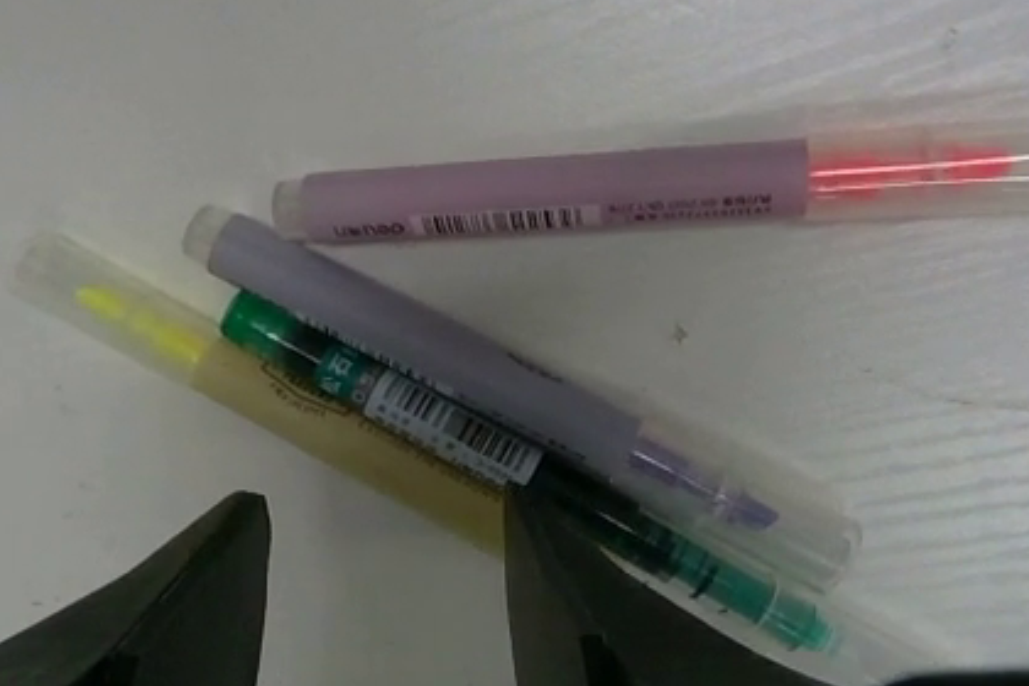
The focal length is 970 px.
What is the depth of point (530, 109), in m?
0.15
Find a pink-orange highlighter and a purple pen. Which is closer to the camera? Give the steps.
Pink-orange highlighter: pixel (1027, 167), depth ≈ 13.3 cm
Purple pen: pixel (770, 518), depth ≈ 15.4 cm
Comparison: 13.3 < 15.4
Closer: pink-orange highlighter
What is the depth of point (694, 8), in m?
0.14
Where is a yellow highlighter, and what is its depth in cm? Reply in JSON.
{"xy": [67, 280], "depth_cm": 17.9}
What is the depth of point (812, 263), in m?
0.15
